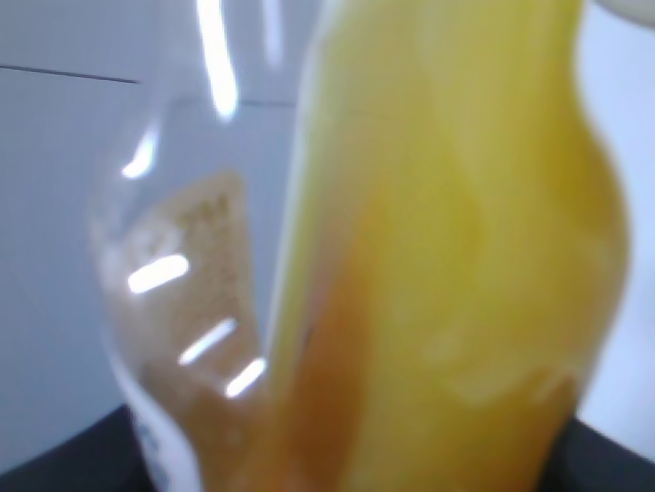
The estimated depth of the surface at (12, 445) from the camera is 369 mm.
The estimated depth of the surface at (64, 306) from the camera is 394 mm.
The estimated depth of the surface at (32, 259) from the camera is 392 mm.
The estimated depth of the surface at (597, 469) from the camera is 65 mm.
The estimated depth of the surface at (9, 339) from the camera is 378 mm.
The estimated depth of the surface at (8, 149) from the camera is 397 mm.
